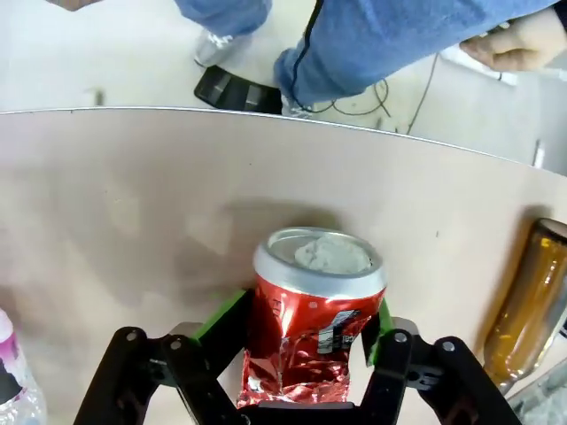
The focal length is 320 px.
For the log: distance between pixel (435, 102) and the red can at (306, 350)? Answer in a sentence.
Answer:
The 3D distance between pixel (435, 102) and the red can at (306, 350) comes to 1177 millimeters.
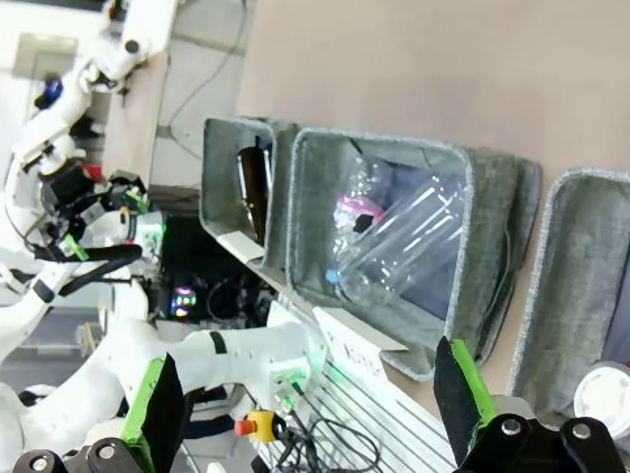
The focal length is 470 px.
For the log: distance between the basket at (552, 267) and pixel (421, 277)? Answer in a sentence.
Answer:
The 3D distance between the basket at (552, 267) and pixel (421, 277) comes to 229 millimeters.
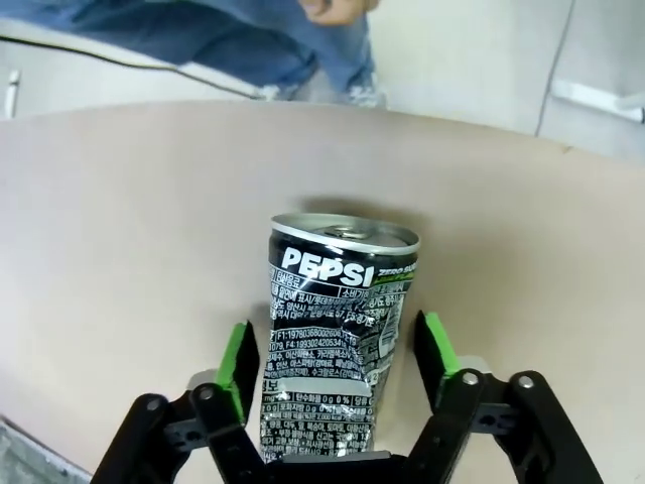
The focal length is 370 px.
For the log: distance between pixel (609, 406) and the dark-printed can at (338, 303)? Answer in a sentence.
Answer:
The 3D distance between pixel (609, 406) and the dark-printed can at (338, 303) comes to 162 millimeters.
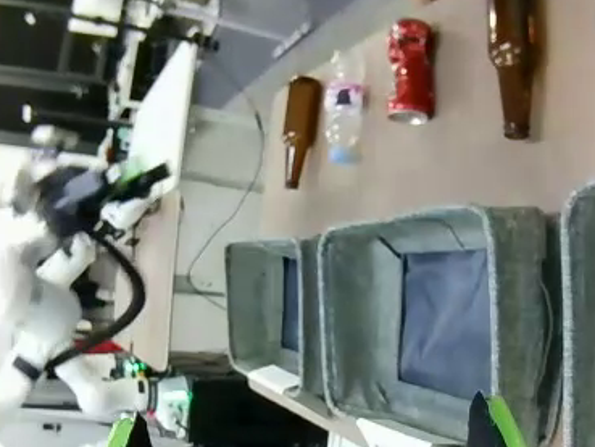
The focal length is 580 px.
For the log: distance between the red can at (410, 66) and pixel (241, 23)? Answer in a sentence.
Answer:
The 3D distance between the red can at (410, 66) and pixel (241, 23) comes to 3875 millimeters.
